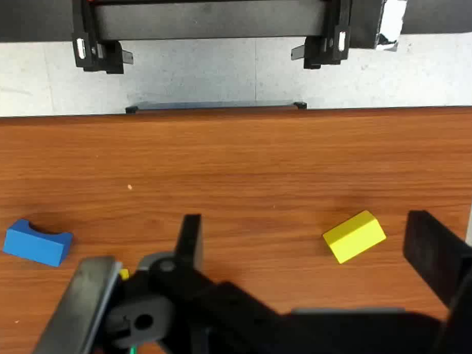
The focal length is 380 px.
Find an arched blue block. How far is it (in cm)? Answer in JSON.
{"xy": [37, 244], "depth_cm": 40.4}
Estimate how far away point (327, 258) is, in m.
0.464
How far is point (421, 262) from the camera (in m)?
0.148
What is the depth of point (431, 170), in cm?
44.1
